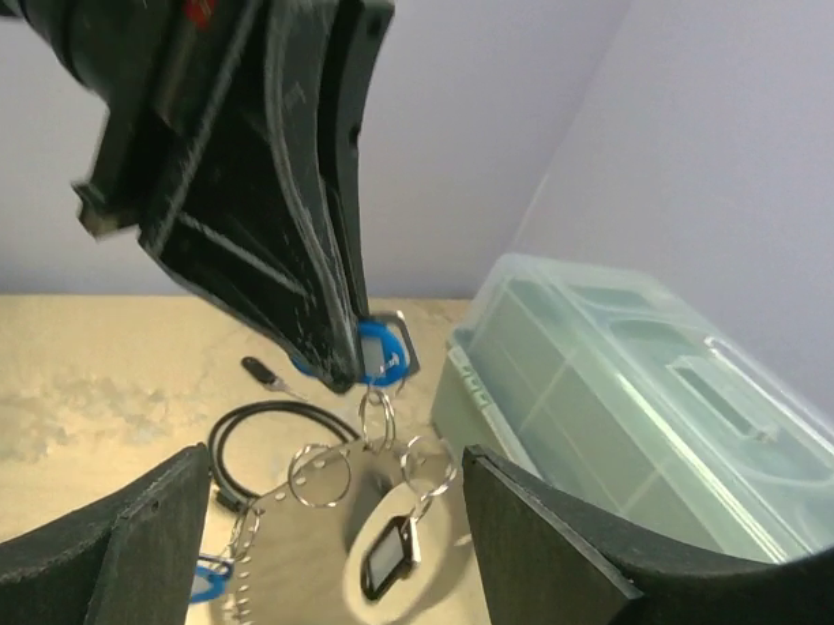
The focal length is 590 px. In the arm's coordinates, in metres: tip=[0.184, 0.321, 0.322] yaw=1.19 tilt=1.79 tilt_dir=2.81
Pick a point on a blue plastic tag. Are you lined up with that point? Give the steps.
Blue plastic tag: pixel (378, 346)
Spot straight below the gripper: below the picture
Error right in the picture ~ 0.015 m
Error up in the picture ~ 0.052 m
Picture right, in the arm's axes = (cos(yaw), sin(yaw)) = (cos(1.19), sin(1.19)) = (0.372, 0.928)
Picture up, in the arm's axes = (-sin(yaw), cos(yaw)) = (-0.928, 0.372)
Move = error right * picture right + error up * picture up = 0.015 * (0.372, 0.928) + 0.052 * (-0.928, 0.372) = (-0.043, 0.033) m
New position = tip + move = (0.184, 0.321) + (-0.043, 0.033) = (0.141, 0.354) m
Length of the move = sqrt((-0.043)**2 + 0.033**2) = 0.054 m
Lined up (within 0.02 m)? 0.054 >= 0.02, so no
